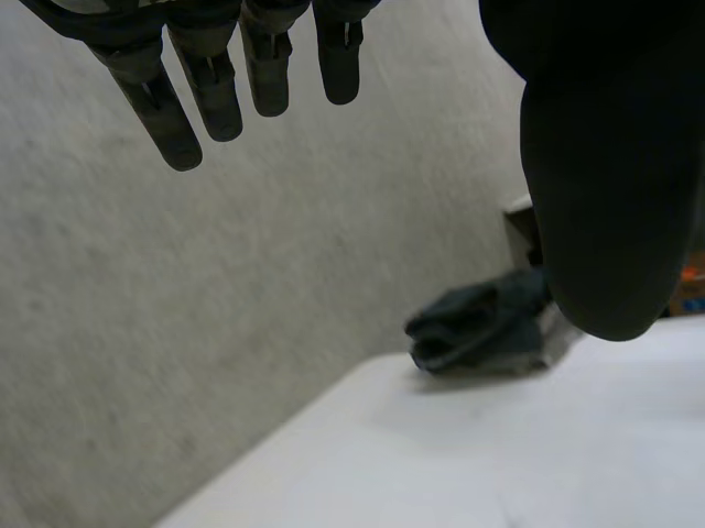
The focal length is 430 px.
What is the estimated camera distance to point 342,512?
0.468 m

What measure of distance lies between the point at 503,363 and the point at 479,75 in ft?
5.238

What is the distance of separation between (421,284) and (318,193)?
0.404 m

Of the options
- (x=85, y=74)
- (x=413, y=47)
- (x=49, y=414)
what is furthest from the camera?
(x=413, y=47)

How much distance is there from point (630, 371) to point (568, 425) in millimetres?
120

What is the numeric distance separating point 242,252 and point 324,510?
1.606ft

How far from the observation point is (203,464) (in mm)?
684

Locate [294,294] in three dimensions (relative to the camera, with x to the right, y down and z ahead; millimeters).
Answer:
(-121, 54, 887)

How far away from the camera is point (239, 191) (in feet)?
2.781

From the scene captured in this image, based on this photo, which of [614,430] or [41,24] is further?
[41,24]

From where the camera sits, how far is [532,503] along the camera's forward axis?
375 mm

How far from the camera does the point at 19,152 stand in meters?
0.601

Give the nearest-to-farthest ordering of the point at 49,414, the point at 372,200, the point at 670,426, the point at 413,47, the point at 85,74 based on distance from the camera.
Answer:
the point at 670,426 → the point at 49,414 → the point at 85,74 → the point at 372,200 → the point at 413,47

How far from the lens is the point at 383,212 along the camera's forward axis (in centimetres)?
115.5

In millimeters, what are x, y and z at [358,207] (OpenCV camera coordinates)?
(12, -152, 1087)

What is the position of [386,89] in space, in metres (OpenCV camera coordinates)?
(0.097, -0.536, 1.295)

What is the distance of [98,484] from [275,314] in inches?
15.22

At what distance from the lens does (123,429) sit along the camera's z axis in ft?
2.023

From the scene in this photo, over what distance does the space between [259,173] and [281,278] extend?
0.224 meters

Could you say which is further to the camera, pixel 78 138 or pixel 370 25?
pixel 370 25

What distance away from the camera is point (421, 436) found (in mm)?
555

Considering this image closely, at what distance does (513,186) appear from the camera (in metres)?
1.838

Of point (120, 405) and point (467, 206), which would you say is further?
point (467, 206)
